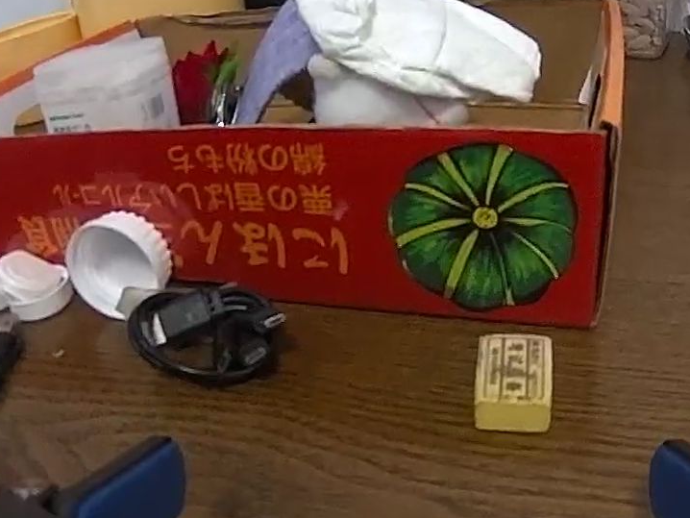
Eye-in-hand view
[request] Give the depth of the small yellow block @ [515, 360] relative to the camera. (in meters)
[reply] 0.207 meters
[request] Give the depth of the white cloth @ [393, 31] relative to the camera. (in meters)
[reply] 0.264 meters
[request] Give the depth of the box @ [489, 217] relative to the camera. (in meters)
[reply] 0.219 meters
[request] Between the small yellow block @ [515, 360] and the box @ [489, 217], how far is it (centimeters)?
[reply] 4.5 centimeters
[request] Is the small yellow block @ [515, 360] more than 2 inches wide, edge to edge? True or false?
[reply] false
